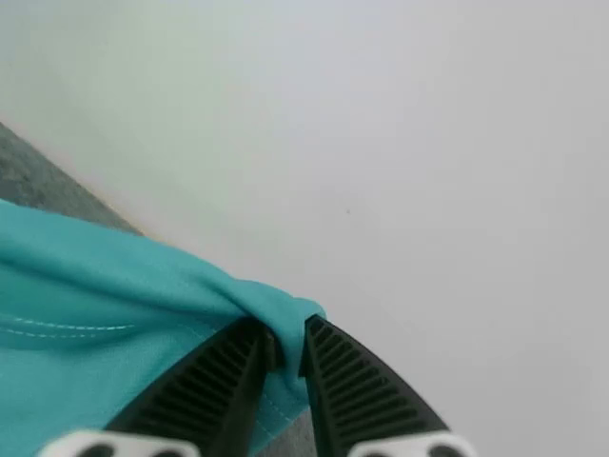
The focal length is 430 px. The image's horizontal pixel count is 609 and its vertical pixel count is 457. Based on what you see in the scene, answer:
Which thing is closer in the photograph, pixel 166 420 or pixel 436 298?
pixel 166 420

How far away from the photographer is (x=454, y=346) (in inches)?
14.58

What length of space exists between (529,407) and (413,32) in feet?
1.09

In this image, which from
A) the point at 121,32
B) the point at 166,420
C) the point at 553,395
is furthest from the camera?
the point at 553,395

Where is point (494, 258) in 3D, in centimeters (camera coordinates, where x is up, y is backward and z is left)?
(-2.4, -35.5, -14.9)

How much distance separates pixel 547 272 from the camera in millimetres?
359

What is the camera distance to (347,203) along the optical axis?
1.129 feet

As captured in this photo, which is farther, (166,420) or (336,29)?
(336,29)

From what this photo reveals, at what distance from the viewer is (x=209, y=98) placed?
32.7 centimetres

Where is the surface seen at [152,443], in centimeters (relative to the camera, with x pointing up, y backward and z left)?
(-3.7, -7.4, 2.8)

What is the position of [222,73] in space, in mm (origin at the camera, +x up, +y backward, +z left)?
(117, -324, 69)

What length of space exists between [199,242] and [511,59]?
28.0cm

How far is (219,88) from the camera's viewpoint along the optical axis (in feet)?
1.07

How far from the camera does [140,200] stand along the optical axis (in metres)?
0.34

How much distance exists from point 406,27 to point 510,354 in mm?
283

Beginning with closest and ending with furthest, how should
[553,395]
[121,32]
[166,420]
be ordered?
1. [166,420]
2. [121,32]
3. [553,395]

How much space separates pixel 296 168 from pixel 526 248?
0.20 m

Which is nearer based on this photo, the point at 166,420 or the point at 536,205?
the point at 166,420

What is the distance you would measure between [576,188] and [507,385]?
0.583 feet

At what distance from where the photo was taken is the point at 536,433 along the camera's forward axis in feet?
1.28

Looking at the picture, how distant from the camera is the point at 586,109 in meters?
0.33

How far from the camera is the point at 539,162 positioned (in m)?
0.34

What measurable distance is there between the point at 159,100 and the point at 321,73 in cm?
12.4
